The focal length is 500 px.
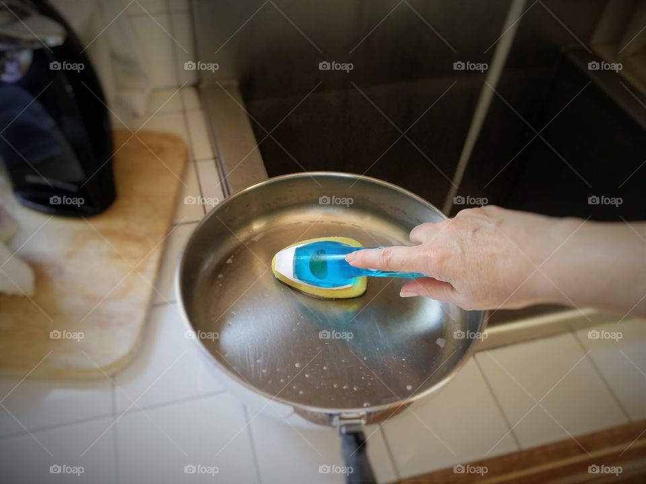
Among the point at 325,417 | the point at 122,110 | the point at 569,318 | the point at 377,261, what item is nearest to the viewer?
the point at 325,417

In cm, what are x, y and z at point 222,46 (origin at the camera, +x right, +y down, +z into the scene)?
(-16, -31, 79)

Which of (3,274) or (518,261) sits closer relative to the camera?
(518,261)

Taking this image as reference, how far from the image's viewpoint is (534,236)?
0.48 m

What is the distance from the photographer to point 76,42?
1.96 ft

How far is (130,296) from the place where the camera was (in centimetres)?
62

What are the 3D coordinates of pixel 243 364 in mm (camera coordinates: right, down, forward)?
(-85, 131, 541)

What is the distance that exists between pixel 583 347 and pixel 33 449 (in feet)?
2.14

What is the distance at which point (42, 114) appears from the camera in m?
0.60

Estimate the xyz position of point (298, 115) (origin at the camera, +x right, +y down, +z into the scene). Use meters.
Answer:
(-0.04, -0.21, 0.82)

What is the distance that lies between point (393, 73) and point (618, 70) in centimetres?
37

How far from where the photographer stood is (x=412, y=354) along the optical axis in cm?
57

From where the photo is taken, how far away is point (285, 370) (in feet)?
1.78

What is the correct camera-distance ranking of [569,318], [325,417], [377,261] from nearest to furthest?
1. [325,417]
2. [377,261]
3. [569,318]

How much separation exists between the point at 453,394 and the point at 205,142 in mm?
525

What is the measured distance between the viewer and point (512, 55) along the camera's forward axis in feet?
2.87

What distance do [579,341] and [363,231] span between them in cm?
31

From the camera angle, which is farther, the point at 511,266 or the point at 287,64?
the point at 287,64

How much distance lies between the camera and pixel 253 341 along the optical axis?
56cm

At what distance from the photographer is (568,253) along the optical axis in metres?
0.46

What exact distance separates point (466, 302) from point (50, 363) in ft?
1.50

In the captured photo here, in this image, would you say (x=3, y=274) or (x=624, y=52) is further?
(x=624, y=52)

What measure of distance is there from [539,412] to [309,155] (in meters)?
0.48
